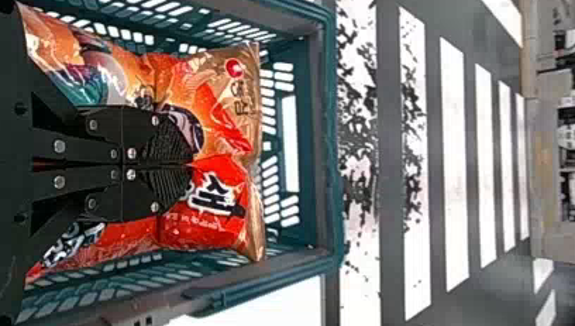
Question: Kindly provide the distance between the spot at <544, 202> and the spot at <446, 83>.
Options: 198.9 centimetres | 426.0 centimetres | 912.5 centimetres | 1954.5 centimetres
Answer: 426.0 centimetres

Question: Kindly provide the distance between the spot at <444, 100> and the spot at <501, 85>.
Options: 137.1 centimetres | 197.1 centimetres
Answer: 197.1 centimetres

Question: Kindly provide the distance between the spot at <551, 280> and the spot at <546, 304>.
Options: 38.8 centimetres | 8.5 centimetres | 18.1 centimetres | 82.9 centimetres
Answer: 82.9 centimetres

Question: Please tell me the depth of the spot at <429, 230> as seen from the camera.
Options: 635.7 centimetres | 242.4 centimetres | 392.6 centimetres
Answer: 242.4 centimetres

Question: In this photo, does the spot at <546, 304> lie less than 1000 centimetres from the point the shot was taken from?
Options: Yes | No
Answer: Yes

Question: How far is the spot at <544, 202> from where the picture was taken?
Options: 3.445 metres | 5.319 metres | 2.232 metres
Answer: 5.319 metres

